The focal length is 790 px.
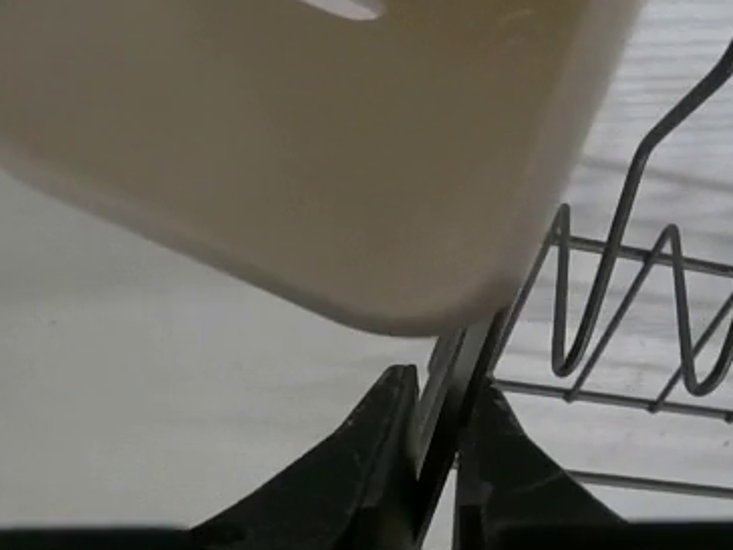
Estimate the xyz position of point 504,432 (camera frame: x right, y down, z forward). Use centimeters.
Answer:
(1.9, 2.2, 10.6)

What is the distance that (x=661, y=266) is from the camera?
0.784 feet

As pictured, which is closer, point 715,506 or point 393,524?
point 393,524

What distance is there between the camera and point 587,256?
23.7 cm

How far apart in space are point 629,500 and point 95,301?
0.23m

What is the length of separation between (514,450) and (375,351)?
169 millimetres

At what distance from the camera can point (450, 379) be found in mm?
125

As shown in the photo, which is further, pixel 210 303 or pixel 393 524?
pixel 210 303

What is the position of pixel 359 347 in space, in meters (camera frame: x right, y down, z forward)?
(-0.002, 0.024, 0.266)

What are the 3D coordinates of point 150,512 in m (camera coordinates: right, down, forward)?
(-0.087, 0.097, 0.331)

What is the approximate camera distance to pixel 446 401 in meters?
0.12

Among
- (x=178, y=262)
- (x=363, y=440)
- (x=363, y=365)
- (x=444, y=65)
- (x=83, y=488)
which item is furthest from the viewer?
(x=83, y=488)

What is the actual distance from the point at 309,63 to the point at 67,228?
97 mm

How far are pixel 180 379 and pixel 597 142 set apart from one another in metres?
0.16

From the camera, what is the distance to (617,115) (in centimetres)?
20.2

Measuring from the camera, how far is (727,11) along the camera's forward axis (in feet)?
0.59

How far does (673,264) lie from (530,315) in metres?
0.05

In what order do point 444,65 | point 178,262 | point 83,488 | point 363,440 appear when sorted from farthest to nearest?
1. point 83,488
2. point 178,262
3. point 444,65
4. point 363,440

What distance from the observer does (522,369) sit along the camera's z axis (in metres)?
0.27

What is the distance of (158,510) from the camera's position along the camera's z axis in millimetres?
329

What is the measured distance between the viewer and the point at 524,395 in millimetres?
283

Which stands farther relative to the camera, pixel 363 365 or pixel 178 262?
pixel 363 365

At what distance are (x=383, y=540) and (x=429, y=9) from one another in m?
0.14
